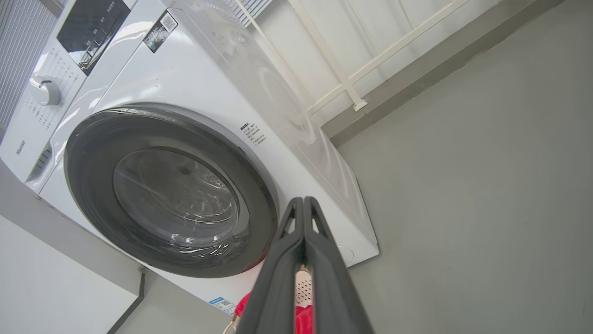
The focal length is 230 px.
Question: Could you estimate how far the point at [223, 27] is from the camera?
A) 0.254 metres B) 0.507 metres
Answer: B

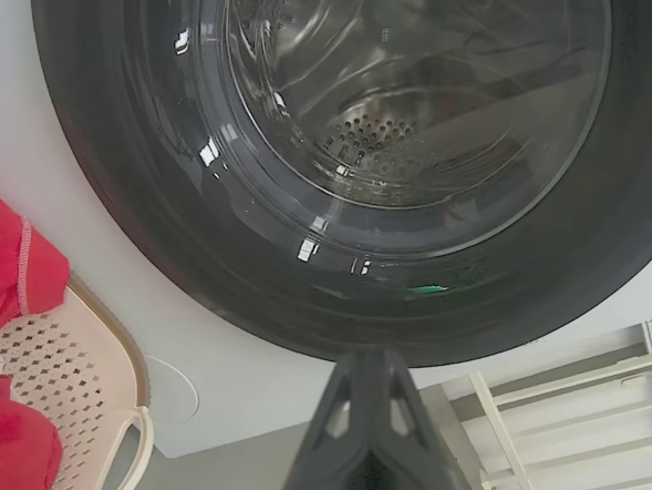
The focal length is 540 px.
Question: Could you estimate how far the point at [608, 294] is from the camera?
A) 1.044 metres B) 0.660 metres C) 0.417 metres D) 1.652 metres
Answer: C

